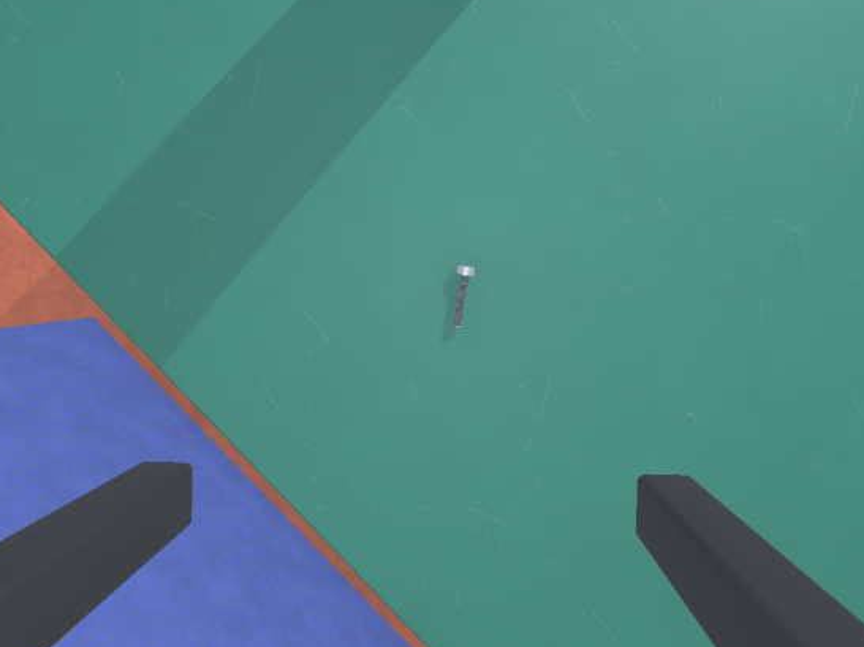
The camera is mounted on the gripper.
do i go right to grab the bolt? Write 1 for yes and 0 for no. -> 1
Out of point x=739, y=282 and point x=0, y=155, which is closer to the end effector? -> point x=739, y=282
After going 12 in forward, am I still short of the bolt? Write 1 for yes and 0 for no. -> 0
